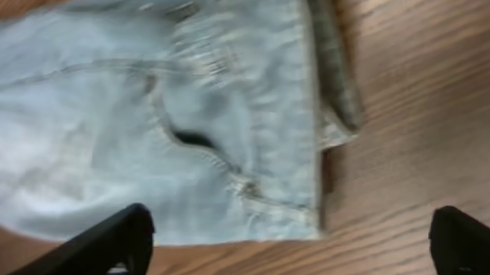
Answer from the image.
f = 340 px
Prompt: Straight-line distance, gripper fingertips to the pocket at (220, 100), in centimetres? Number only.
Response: 16.5

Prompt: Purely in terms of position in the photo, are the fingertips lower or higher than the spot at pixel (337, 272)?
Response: higher

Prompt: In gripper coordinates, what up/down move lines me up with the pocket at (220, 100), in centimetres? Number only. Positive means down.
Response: 3.3

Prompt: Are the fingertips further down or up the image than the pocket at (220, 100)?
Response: down

